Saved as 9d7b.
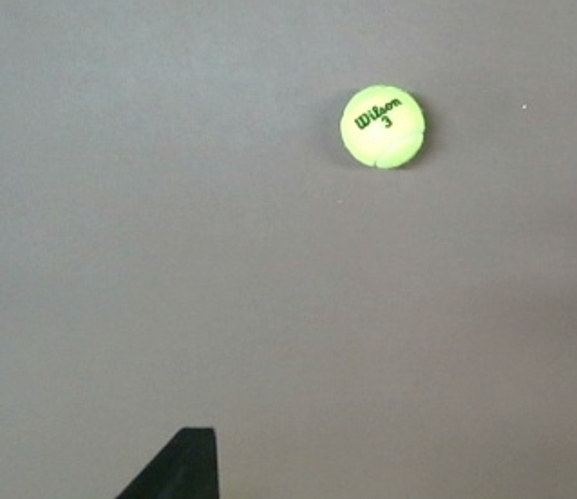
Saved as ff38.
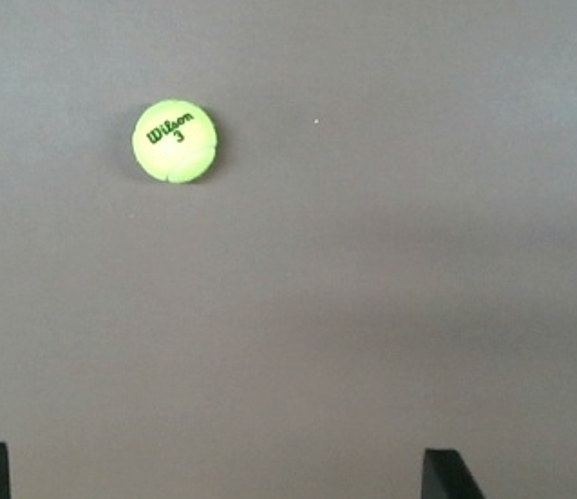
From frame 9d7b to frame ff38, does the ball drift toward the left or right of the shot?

left

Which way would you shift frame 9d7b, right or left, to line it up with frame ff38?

left

